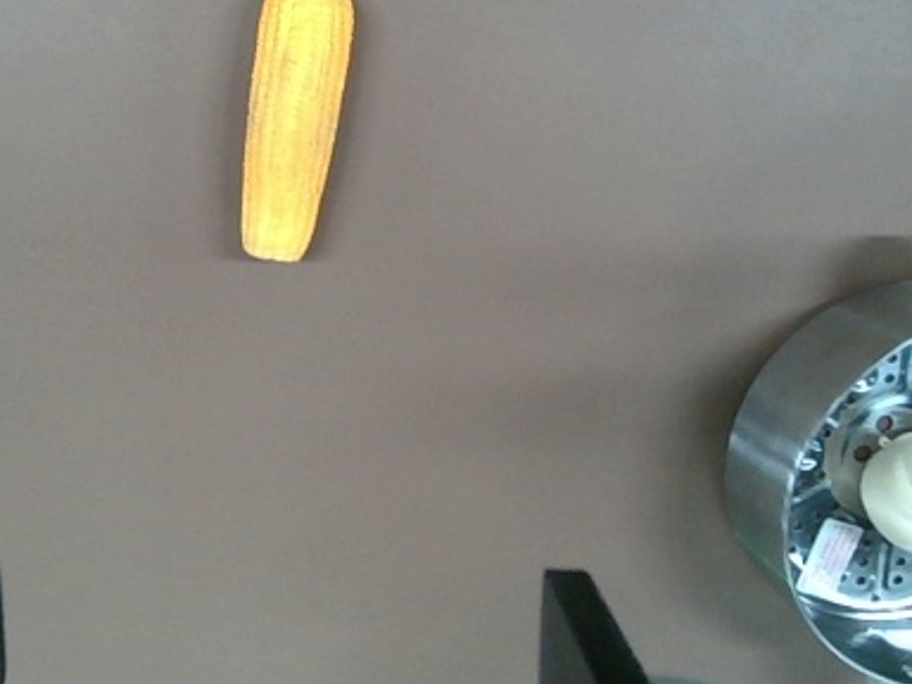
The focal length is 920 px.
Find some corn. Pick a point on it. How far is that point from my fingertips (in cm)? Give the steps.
Where the fingertips would meet: pixel (280, 590), depth ≈ 16.4 cm
Corn: pixel (305, 15), depth ≈ 48.4 cm
Forward = object depth − fingertip depth = 48.4 − 16.4 = 32.0 cm
Right of the fingertips ≈ -0.8 cm
Down from the fingertips ≈ -18.6 cm
Total distance = √(forward² + right² + down²) = √(32.0² + (-0.8)² + (-18.6)²) = 37.0 cm
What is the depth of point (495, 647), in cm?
61.6
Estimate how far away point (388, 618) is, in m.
0.609
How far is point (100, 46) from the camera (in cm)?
52.6
